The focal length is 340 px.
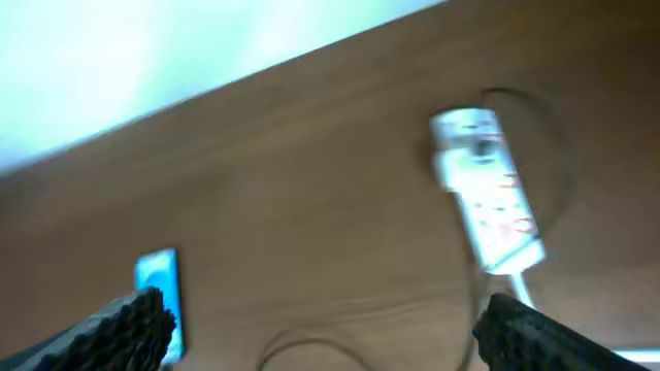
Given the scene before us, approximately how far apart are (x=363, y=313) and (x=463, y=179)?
0.698 feet

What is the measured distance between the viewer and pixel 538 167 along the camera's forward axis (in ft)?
1.373

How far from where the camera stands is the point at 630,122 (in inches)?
15.89

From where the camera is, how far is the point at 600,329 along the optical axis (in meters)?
0.358

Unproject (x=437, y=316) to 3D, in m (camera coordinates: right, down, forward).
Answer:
(0.135, 0.162, 0.406)

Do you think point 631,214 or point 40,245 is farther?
point 40,245

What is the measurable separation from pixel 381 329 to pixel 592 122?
0.372 metres

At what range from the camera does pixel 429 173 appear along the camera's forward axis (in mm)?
456

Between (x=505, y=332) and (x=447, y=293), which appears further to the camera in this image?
(x=447, y=293)

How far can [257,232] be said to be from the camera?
0.506 meters

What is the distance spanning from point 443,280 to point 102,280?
0.550m

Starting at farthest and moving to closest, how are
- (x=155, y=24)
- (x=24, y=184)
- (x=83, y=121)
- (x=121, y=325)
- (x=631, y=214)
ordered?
(x=24, y=184), (x=83, y=121), (x=155, y=24), (x=631, y=214), (x=121, y=325)

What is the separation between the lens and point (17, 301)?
607 mm

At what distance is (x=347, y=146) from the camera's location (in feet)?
1.651

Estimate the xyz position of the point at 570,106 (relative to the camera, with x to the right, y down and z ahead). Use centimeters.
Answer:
(31.5, -10.0, 42.8)

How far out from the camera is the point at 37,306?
589mm

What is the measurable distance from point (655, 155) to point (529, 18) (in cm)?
24.2
